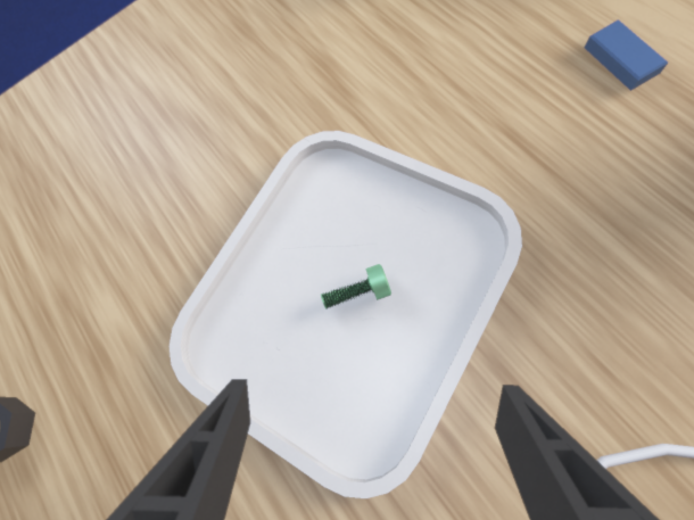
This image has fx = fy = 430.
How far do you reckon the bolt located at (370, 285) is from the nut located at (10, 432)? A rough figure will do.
7 inches
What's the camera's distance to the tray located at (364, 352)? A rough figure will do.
It's roughly 7 inches from the lens.
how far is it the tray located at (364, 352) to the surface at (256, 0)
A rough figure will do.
About 9 inches apart.
